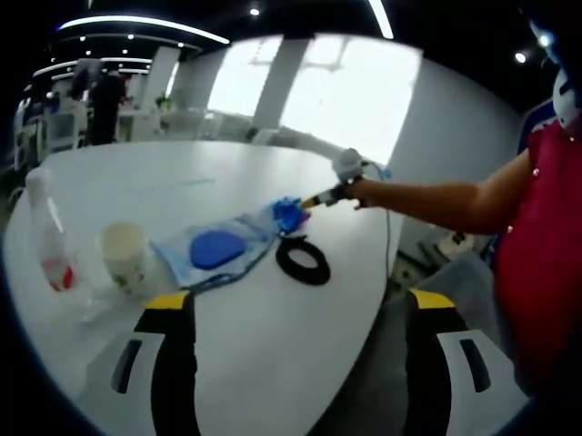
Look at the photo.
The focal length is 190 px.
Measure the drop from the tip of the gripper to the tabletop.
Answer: 133 mm.
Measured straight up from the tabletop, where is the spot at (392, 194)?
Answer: 171 mm.
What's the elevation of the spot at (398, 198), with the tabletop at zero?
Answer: 171 mm.
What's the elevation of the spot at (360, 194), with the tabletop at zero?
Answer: 135 mm.
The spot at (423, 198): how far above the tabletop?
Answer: 198 mm.
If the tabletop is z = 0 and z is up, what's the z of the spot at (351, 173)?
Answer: 168 mm.
